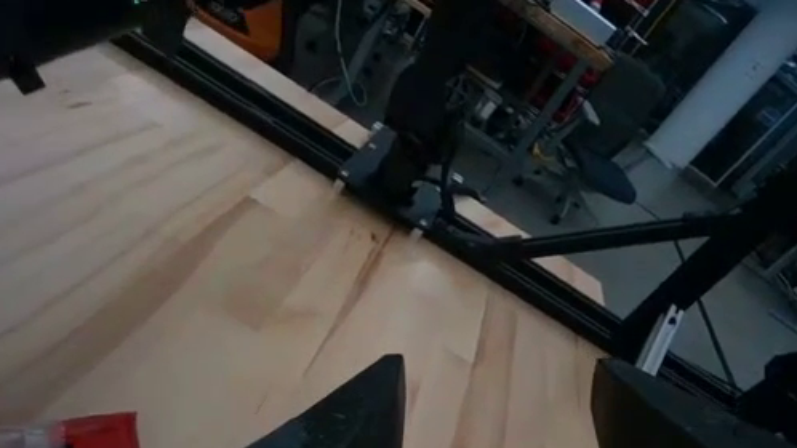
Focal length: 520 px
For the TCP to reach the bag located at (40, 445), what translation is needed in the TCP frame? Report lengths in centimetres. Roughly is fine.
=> 22cm left, 11cm down, 12cm forward
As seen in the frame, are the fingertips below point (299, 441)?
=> no
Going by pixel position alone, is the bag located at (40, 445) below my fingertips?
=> yes
